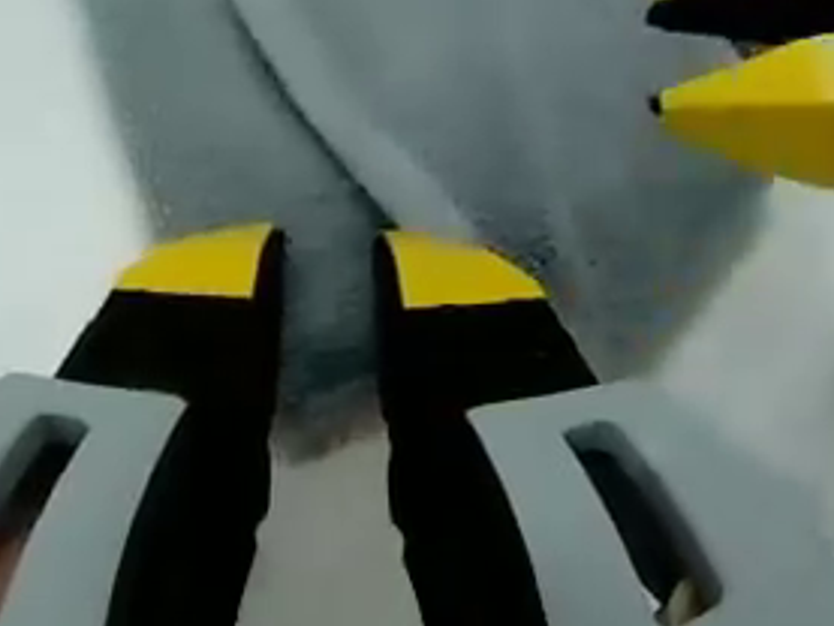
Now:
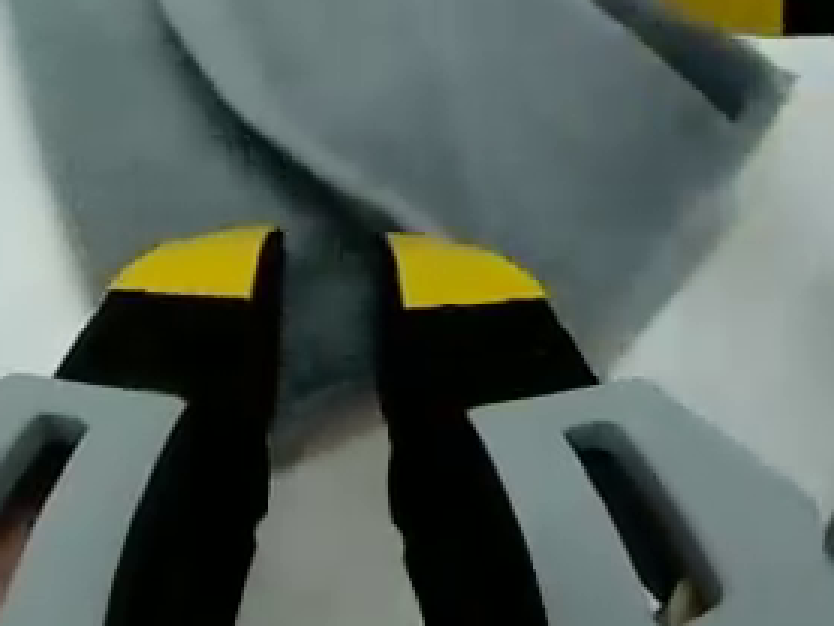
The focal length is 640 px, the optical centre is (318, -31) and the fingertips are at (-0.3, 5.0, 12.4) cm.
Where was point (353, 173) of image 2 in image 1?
[403, 165]
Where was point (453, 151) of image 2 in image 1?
[518, 142]
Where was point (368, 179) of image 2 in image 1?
[417, 171]
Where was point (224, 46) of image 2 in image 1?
[288, 32]
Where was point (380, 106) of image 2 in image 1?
[444, 95]
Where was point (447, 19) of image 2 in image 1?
[511, 4]
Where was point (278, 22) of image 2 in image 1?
[343, 7]
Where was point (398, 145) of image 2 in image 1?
[461, 135]
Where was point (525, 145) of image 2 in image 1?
[589, 134]
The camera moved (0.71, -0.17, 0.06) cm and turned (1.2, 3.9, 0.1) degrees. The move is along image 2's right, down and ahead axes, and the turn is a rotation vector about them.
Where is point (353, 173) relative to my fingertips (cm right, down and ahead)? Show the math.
Match in image 1: (403, 165)
Lens distortion: too large to triangulate
Depth ~ 13.8 cm
Right of the camera ~ 0.8 cm
Down from the camera ~ 4.6 cm
Offset = (right, down, depth) - fingertips = (0.8, 4.6, 13.8) - (-0.3, 5.0, 12.4) = (1.1, -0.4, 1.4) cm
Between the fingers? maybe
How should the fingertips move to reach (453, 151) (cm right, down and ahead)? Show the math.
Match in image 1: (518, 142)
Lens distortion: too large to triangulate
Depth ~ 15.2 cm
Right of the camera ~ 3.3 cm
Down from the camera ~ 4.5 cm
Offset = (right, down, depth) - fingertips = (3.3, 4.5, 15.2) - (-0.3, 5.0, 12.4) = (3.6, -0.5, 2.8) cm
Between the fingers? no
